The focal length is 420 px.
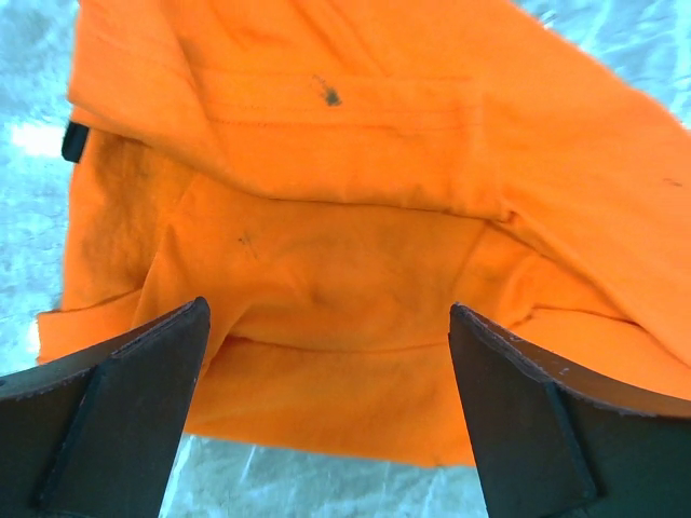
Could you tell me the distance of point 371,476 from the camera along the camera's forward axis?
0.221 metres

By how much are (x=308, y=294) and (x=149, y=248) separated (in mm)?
69

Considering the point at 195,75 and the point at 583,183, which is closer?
the point at 195,75

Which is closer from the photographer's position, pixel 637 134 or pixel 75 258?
pixel 75 258

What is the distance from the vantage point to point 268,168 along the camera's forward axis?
0.177 metres

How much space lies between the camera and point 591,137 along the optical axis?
216mm

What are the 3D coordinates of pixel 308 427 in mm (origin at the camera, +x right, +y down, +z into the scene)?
(-17, 80, 202)

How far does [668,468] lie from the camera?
5.3 cm

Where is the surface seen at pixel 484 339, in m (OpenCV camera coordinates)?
(0.037, 0.021, 0.112)

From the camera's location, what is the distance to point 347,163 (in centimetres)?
18.4

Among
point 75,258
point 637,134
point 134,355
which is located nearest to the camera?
point 134,355

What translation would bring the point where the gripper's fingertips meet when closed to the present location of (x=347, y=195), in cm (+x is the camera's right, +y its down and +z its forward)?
(0.7, -4.7, 3.7)

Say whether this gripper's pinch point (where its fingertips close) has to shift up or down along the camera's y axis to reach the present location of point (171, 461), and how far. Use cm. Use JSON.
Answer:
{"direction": "down", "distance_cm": 4.0}

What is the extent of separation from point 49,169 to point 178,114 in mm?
57

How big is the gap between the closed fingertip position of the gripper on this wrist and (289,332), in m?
0.049

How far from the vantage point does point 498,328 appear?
11.8 centimetres

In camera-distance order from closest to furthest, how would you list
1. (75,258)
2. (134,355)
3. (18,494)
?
1. (18,494)
2. (134,355)
3. (75,258)

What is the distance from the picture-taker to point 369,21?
18.3 centimetres

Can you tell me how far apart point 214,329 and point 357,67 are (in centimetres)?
13.0

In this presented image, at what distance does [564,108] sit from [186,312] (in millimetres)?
199

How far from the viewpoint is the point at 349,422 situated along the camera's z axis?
205 millimetres

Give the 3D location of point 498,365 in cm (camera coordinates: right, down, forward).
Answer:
(3.7, 2.5, 10.2)

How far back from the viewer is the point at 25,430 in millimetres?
66

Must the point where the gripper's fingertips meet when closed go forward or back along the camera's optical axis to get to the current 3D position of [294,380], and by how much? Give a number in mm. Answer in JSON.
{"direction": "forward", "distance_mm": 47}

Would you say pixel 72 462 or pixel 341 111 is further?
pixel 341 111

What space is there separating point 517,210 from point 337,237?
0.090 metres

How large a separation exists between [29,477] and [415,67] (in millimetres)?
193
